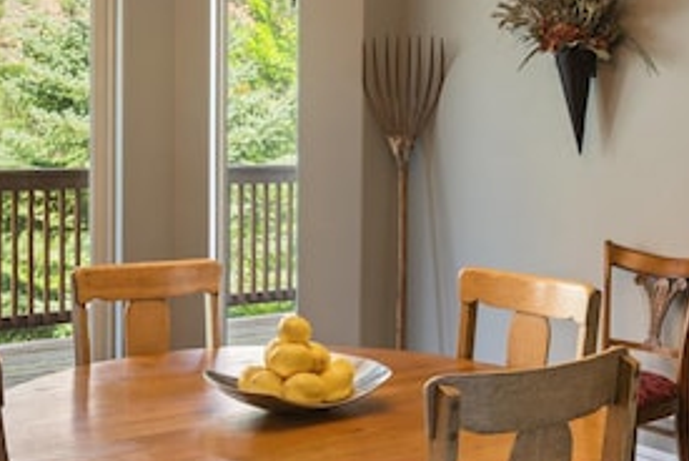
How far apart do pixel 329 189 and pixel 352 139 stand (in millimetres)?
249

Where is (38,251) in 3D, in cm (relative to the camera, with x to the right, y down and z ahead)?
(-136, 9, 478)

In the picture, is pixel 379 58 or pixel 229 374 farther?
pixel 379 58

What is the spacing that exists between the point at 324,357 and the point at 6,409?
0.68 meters

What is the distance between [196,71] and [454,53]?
115 cm

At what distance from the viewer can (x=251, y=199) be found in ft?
16.2

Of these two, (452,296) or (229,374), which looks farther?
(452,296)

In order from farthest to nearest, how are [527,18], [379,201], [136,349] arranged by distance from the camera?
[379,201], [527,18], [136,349]

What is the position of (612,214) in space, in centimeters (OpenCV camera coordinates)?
(101, -7, 416)

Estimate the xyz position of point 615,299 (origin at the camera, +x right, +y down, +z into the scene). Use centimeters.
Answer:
(101, 25, 413)

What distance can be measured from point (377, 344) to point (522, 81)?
1402 mm

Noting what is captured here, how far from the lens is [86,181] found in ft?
15.7

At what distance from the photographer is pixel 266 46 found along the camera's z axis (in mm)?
4894

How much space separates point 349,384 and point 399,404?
5.7 inches

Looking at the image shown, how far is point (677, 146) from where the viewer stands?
3919 mm

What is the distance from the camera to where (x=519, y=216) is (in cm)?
454

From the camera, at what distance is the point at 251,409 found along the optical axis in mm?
2292

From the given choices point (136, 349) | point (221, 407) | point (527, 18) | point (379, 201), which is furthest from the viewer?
point (379, 201)

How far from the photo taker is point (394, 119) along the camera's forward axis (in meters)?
4.91

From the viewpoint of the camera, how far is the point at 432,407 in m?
1.59

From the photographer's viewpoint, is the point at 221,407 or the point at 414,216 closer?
the point at 221,407

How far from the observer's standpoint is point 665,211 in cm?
398

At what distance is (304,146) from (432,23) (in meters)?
0.80
